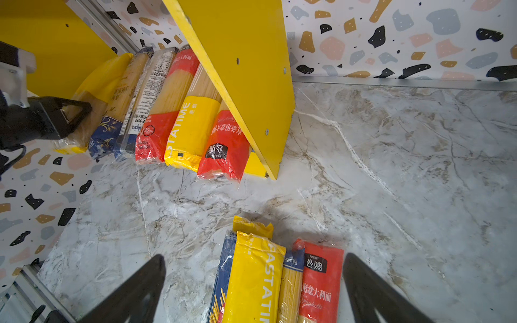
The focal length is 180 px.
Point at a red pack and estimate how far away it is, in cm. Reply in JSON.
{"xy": [227, 155], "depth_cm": 25.5}
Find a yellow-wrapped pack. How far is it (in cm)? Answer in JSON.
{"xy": [255, 276], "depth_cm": 28.2}
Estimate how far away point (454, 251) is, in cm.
28.4
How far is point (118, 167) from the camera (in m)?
0.590
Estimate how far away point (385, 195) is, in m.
0.342
